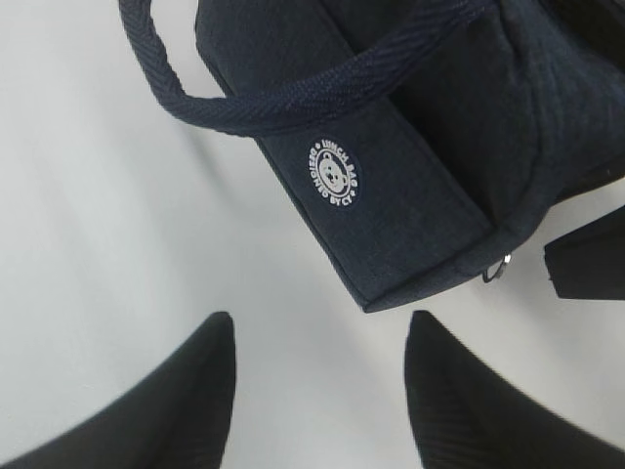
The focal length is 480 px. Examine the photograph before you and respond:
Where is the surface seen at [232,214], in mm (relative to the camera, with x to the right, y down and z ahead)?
(-49, -4, 278)

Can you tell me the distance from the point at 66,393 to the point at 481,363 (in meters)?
0.212

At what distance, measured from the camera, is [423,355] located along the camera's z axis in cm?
10.4

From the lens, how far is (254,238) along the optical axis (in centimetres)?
27.6

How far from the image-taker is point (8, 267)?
245 mm

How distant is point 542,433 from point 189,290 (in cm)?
21.4

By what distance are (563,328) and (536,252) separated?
49 millimetres

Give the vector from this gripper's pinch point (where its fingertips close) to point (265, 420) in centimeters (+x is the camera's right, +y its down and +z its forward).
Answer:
(-2.8, 6.8, 12.3)

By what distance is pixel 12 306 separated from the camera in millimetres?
239

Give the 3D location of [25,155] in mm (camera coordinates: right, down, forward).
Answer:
(-160, -36, 267)

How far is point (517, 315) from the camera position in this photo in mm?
291

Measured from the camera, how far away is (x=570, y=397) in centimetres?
27.9

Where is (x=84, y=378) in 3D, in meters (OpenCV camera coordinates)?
(-0.112, 0.077, 0.234)

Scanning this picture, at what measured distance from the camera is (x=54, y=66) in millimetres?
289

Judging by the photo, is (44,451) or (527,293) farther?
(527,293)

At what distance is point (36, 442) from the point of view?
0.222 m

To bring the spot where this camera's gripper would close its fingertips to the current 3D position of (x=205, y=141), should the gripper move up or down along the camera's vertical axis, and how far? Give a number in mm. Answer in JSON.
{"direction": "up", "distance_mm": 81}

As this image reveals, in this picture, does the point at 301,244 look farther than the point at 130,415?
Yes

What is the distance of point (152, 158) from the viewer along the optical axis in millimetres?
281

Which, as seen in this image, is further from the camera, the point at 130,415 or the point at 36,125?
the point at 36,125

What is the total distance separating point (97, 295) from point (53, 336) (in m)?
0.027

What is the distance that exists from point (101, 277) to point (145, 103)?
11.0 centimetres

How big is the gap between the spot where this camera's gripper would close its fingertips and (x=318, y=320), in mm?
148

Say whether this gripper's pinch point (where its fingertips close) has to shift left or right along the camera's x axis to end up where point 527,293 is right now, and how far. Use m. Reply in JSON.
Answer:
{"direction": "right", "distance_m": 0.128}
